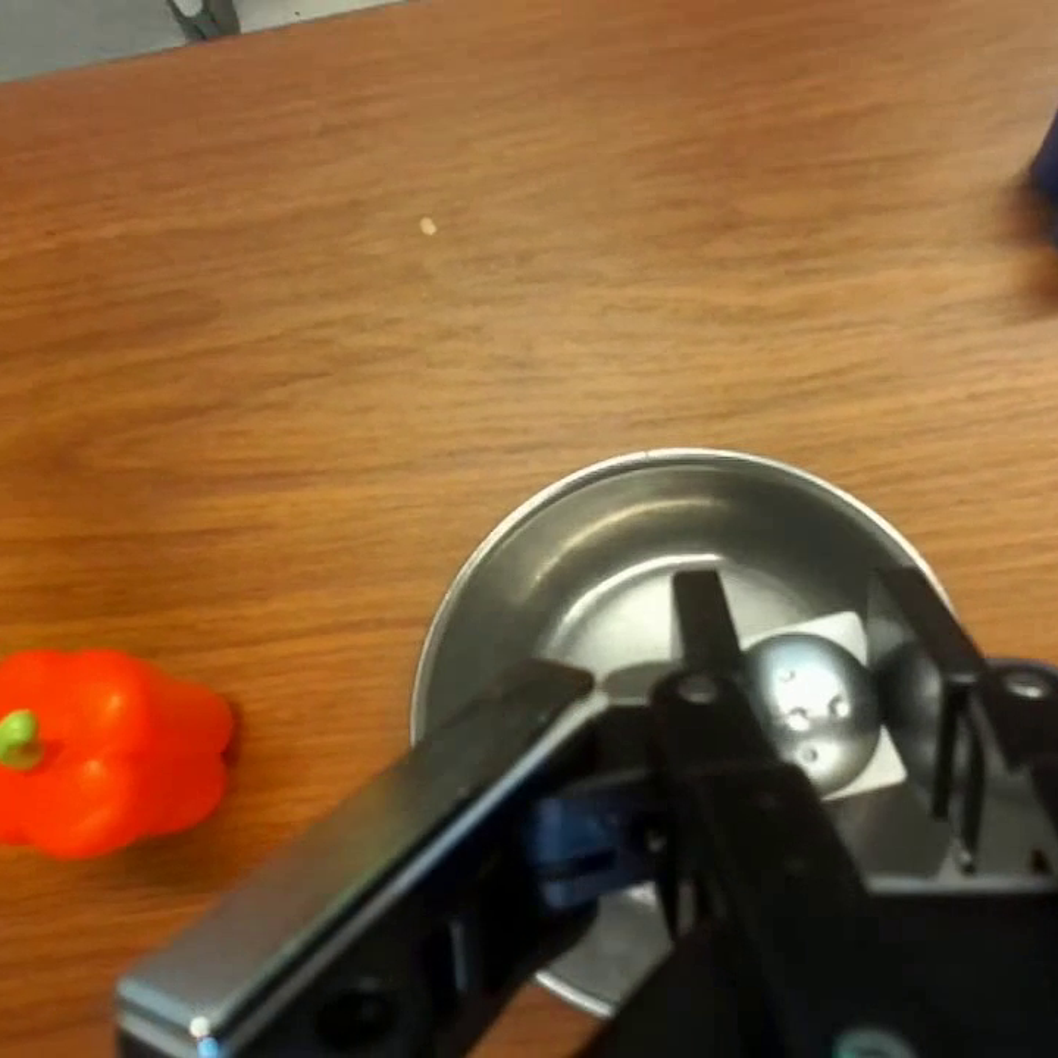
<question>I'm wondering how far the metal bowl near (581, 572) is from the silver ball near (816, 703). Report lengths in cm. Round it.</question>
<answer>about 12 cm</answer>
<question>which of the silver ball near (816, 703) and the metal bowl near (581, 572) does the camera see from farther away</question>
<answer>the metal bowl</answer>
